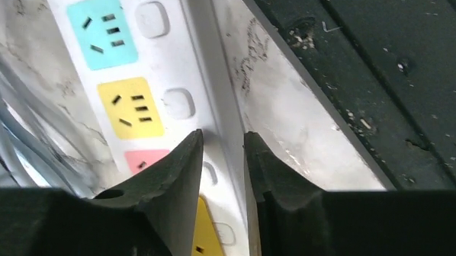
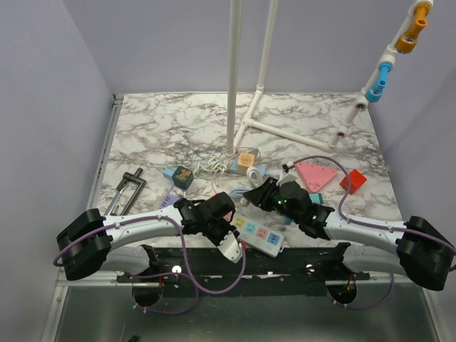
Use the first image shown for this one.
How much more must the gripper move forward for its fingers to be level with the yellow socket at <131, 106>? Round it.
2 centimeters
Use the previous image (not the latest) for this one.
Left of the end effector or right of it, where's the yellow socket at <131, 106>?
left
